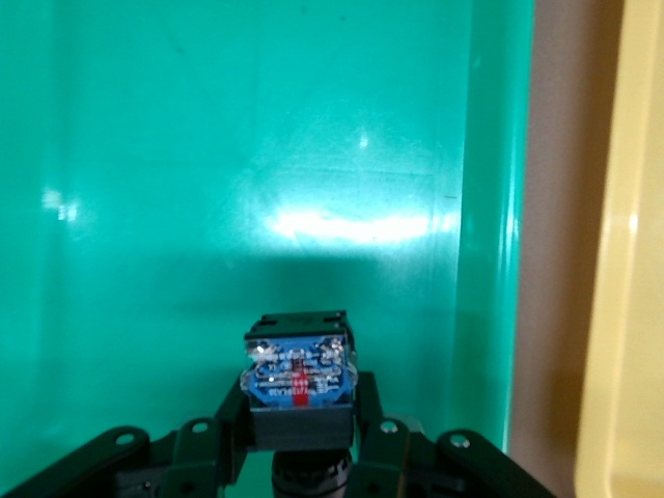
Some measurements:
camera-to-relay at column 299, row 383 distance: 12.7 centimeters
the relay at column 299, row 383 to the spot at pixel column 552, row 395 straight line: 14.4 centimeters
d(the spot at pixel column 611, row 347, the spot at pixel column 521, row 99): 11.5 centimeters
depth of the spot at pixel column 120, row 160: 20.3 centimeters
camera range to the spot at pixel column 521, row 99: 17.7 centimeters
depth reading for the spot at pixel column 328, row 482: 12.7 centimeters
